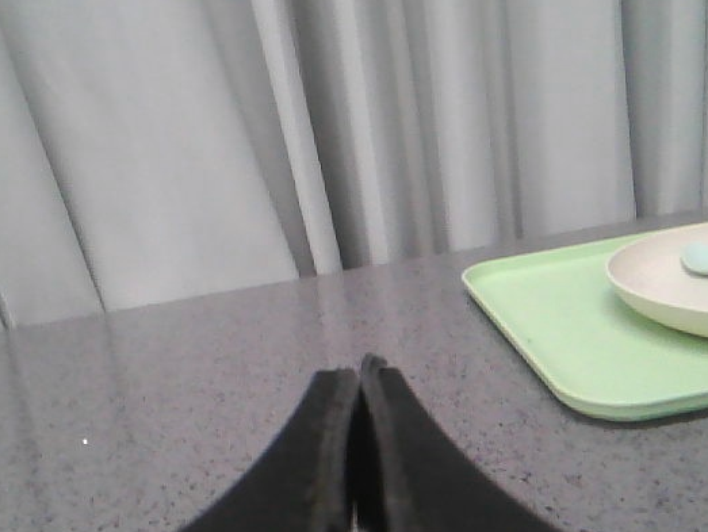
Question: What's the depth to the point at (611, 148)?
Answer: 0.659 m

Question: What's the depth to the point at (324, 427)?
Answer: 0.092 m

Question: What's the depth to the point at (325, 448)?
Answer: 0.085 m

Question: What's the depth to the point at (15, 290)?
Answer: 0.643 m

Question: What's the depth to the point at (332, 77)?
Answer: 0.633 m

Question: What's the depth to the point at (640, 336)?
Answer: 0.409 m

